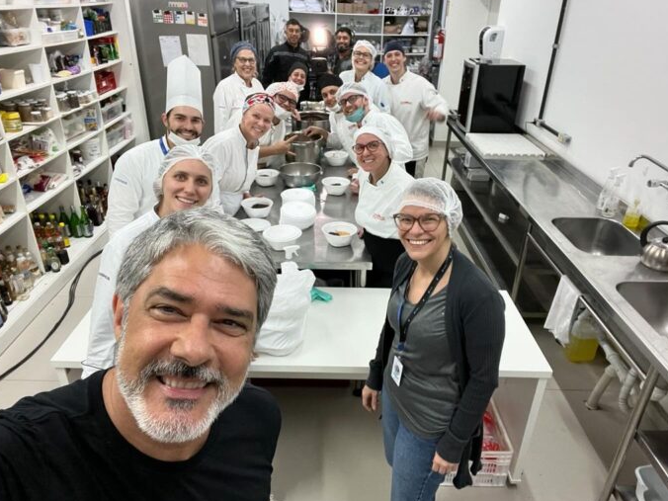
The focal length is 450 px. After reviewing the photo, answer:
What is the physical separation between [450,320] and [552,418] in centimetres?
169

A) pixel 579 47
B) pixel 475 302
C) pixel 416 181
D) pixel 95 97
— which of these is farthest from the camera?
pixel 95 97

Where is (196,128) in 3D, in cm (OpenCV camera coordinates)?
(-78, -69, 253)

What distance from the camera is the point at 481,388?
1.31m

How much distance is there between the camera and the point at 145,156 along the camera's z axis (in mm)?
2408

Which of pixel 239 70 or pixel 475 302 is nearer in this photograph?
pixel 475 302

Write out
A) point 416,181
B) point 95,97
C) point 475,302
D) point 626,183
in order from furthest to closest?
1. point 95,97
2. point 626,183
3. point 416,181
4. point 475,302

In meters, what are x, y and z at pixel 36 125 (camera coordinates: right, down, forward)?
(-2.22, -0.93, 3.36)

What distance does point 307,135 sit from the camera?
379 centimetres

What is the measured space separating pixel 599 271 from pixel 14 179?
368cm

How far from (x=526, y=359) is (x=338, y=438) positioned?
1.08 metres

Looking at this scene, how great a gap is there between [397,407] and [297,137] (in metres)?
2.66

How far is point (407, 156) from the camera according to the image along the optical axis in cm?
282

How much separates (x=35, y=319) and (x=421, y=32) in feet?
25.4

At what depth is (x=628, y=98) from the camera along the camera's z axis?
2.74 meters

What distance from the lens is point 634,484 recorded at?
2.07 meters

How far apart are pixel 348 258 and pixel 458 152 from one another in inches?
125

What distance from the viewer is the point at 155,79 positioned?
505cm

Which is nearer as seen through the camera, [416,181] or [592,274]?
[416,181]

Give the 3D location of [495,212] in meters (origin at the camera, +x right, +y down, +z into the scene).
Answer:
(1.37, -0.32, 3.74)

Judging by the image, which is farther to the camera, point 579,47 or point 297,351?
point 579,47

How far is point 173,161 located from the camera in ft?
6.30

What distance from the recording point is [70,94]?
3840 mm
